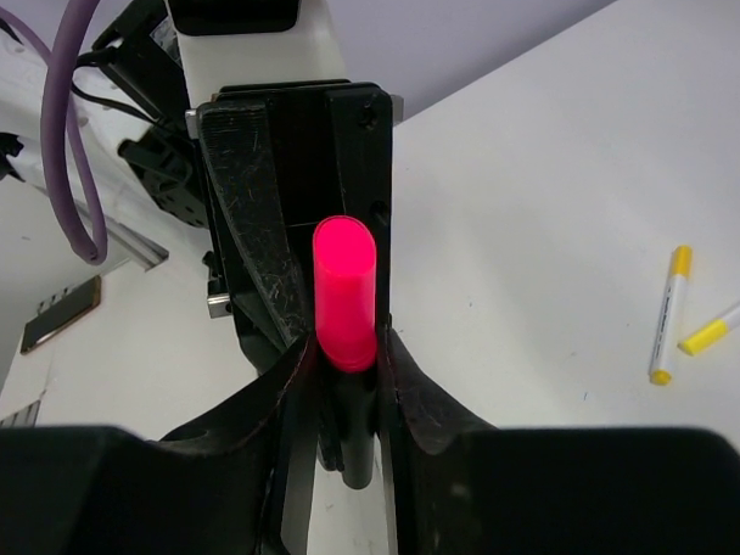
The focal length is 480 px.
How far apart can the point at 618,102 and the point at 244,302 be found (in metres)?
0.511

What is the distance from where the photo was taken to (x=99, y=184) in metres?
0.402

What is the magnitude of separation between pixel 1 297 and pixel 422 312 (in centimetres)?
72.6

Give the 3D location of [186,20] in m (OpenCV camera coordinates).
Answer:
(-0.059, -0.082, 0.152)

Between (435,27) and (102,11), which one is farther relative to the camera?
(435,27)

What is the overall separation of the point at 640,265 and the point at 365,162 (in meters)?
0.341

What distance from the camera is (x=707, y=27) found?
532mm

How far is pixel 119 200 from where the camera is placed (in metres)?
0.410

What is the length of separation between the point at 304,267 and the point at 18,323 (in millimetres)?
898

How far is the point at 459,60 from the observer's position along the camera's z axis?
67.2cm

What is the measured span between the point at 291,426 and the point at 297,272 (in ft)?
0.283

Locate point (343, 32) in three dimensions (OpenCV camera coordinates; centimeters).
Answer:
(-3.4, -31.5, 61.4)

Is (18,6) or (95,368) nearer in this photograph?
(18,6)

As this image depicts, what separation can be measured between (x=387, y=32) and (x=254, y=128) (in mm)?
549

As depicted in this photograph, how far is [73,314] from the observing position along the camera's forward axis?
72.8cm

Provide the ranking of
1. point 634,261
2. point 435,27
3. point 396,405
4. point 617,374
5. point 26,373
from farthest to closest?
1. point 26,373
2. point 435,27
3. point 634,261
4. point 617,374
5. point 396,405

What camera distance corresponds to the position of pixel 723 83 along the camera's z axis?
0.481 meters

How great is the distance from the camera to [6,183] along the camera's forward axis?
0.645 m

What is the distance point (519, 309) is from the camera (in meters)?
0.440

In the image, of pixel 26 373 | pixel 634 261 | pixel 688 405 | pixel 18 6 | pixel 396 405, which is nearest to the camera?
pixel 396 405

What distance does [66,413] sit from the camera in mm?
636

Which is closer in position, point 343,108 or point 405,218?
point 343,108

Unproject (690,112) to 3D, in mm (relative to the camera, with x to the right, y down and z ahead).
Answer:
(321, -165, 478)
